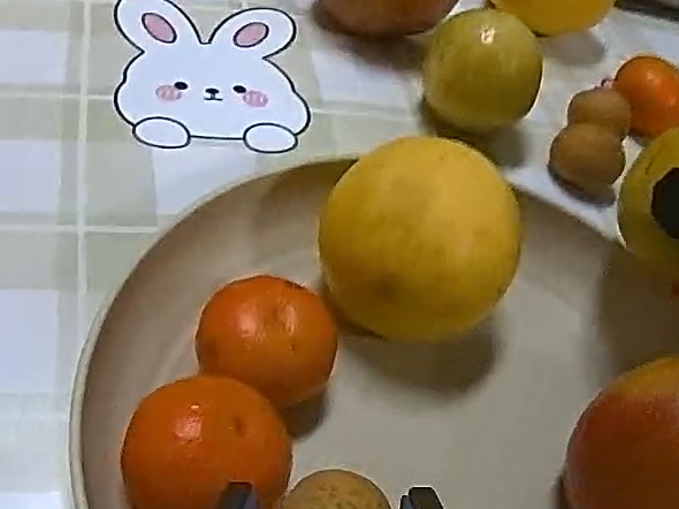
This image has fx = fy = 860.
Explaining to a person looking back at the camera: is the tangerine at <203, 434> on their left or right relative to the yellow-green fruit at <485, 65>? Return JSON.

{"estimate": "right"}

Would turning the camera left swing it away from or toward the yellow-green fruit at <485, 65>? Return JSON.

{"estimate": "away from"}

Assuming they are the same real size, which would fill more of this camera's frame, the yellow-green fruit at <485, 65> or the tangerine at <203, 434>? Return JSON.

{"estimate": "the tangerine"}

